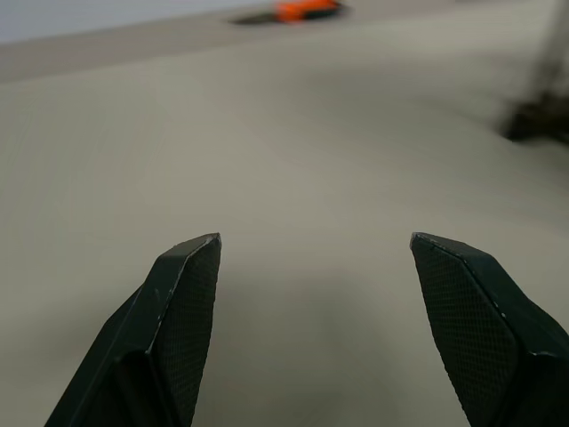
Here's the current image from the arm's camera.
Question: Is the point at (465, 375) nearer the camera than the point at (518, 140) is? Return a boolean.
Answer: True

Question: In this image, is the point at (484, 327) over 1.1 inches away from the camera? Return a boolean.
Answer: True

Question: how much further back is the point at (506, 129) compared to the point at (208, 240)
(Unit: inches) A rough figure will do. Number only.
Answer: 5

Question: So how far away from us is the point at (173, 261) in this picture (inches)? A rough figure will do. Number only.
Answer: 3

